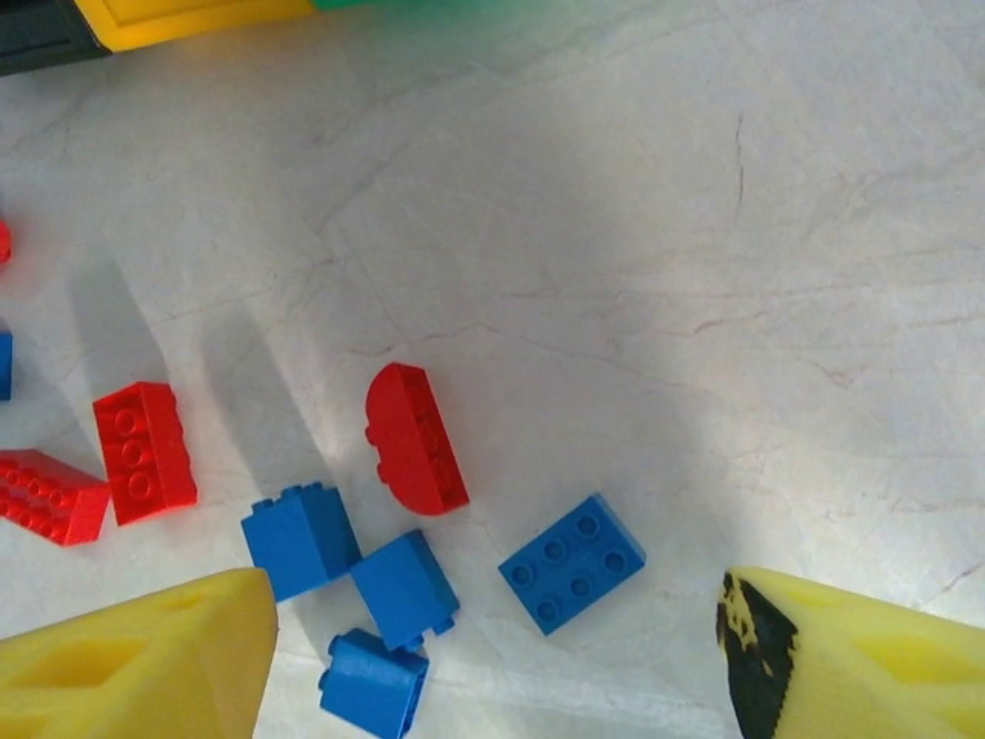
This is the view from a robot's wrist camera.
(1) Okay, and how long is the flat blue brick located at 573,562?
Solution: 4.9 cm.
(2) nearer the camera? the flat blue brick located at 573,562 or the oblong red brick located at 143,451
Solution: The flat blue brick.
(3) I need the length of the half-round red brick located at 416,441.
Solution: 6.2 cm.
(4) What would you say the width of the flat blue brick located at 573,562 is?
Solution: 3.1 cm.
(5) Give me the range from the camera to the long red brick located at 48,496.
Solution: 30.4 cm.
